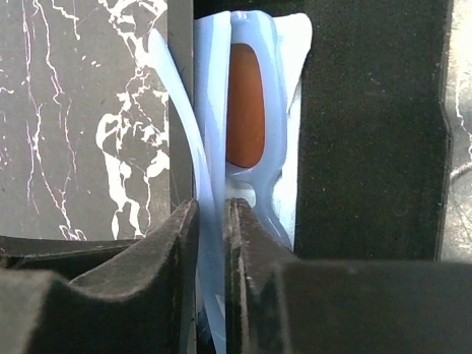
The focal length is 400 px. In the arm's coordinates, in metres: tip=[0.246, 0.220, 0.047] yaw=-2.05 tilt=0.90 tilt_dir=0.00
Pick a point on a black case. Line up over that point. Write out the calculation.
Black case: pixel (376, 138)
Where the gripper would land: (211, 205)
Gap right in the image: about 0.053 m
Gap up in the image: about 0.025 m
Image right, in the arm's axes = (cos(yaw), sin(yaw)) = (cos(-2.05), sin(-2.05)) = (-0.461, -0.887)
Image up, in the arm's axes = (-sin(yaw), cos(yaw)) = (0.887, -0.461)
Move = gap right * image right + gap up * image up = 0.053 * (-0.461, -0.887) + 0.025 * (0.887, -0.461) = (-0.002, -0.059) m
New position = tip + move = (0.246, 0.220) + (-0.002, -0.059) = (0.244, 0.161) m
Length of the move = sqrt((-0.002)^2 + (-0.059)^2) = 0.059 m
Lined up already (within 0.02 m)? 0.059 >= 0.02, so no
